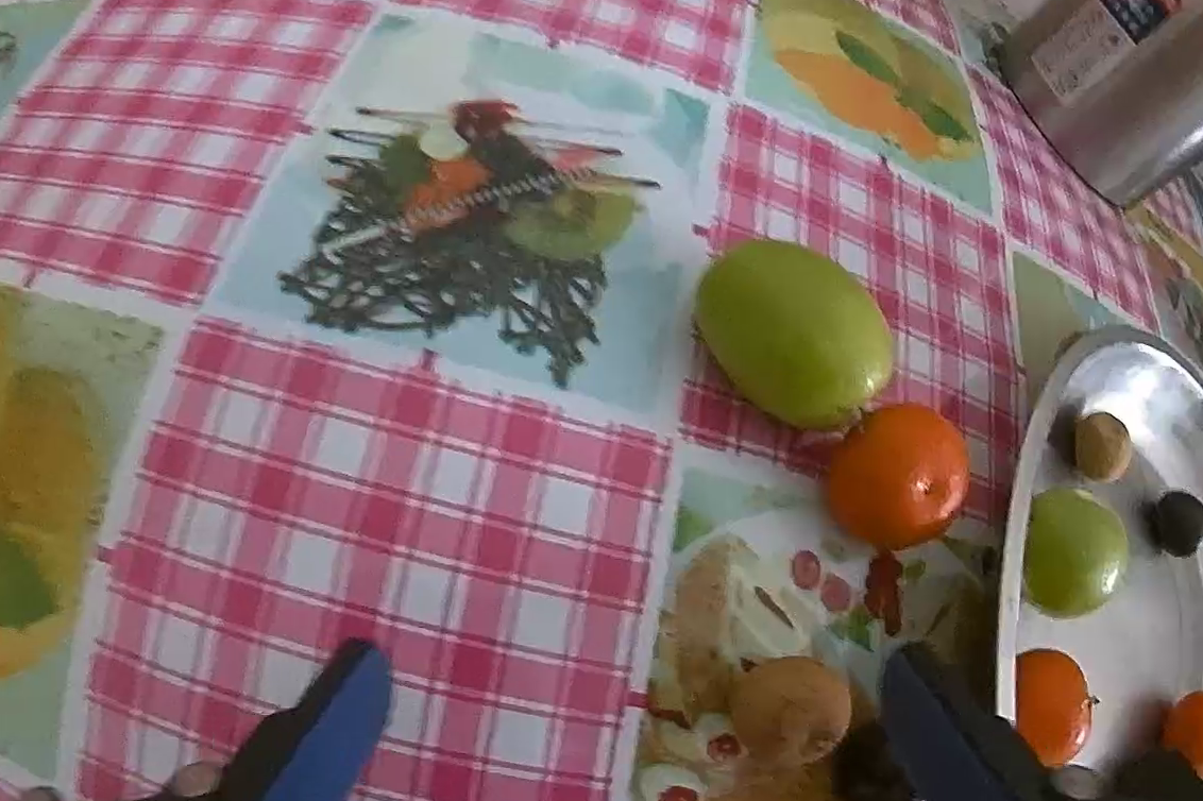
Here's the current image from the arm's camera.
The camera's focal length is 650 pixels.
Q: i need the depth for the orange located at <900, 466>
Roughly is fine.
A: About 14 cm
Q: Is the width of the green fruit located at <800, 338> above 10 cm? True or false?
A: False
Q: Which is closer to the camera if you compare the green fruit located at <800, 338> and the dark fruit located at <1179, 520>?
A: The green fruit
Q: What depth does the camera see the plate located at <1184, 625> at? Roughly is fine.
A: About 21 cm
